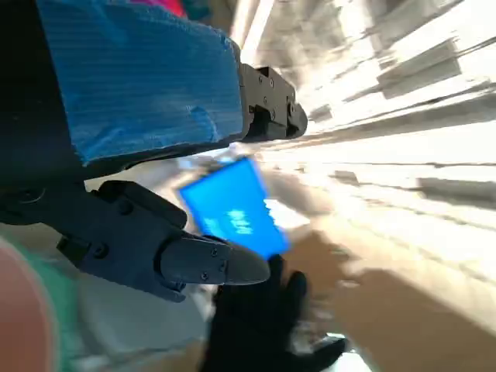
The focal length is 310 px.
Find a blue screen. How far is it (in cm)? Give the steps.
Position in the image: (232, 209)
Edges: (199, 230), (265, 202)
Size in the image = sqrt((265 - 199)**2 + (230 - 202)**2) = 72 px
Real size ~ 37.6 cm
Distance from the camera = focal length * real size / size in the image = 310 * 37.6 / 72 = 161.9 cm
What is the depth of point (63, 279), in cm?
54.8
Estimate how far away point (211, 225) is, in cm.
146.3
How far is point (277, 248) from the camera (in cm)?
167.6
